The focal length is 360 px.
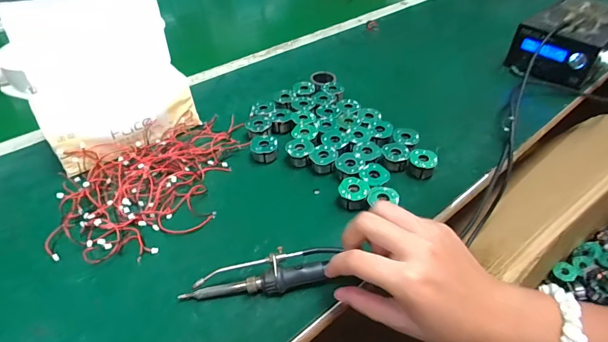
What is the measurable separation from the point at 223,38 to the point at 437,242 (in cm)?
125.7

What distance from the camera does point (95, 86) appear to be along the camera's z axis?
416mm

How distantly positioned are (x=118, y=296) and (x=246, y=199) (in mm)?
148

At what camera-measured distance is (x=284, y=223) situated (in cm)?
37.7

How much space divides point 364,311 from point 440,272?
6.7cm

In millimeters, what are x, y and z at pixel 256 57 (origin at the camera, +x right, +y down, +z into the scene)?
(-83, -201, 650)

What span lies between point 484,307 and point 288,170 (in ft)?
0.846

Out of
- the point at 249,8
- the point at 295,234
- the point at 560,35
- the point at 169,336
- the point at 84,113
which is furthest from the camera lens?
the point at 249,8

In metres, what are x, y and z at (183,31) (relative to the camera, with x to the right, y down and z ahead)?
(-0.414, -0.479, 1.275)

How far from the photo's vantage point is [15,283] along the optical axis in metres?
0.339

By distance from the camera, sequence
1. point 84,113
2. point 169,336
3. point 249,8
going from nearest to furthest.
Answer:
point 169,336
point 84,113
point 249,8

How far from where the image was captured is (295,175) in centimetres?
42.9

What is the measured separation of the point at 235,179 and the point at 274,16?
98.5 cm

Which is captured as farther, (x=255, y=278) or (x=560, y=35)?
(x=560, y=35)

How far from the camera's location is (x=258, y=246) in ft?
1.164

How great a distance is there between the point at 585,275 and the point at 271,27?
44.79 inches

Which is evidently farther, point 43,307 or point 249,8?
point 249,8

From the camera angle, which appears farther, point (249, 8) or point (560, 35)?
point (249, 8)

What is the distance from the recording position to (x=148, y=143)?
439 mm

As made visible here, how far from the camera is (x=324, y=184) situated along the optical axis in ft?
1.359

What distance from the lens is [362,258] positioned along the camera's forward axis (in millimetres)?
245

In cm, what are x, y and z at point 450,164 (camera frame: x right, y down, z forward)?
(17.6, -0.8, 42.8)

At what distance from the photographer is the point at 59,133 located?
394 millimetres
